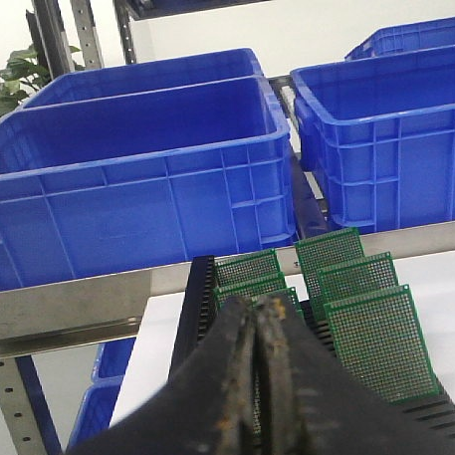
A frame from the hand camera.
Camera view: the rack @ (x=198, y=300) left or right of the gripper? left
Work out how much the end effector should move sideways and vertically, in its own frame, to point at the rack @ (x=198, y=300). left: 1.6 in and down: 5.2 in
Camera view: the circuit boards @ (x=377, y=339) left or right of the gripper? right
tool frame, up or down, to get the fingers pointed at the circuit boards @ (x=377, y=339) down
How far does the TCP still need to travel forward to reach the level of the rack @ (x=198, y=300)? 10.1 in
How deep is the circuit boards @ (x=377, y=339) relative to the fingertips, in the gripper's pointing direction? 7.4 in
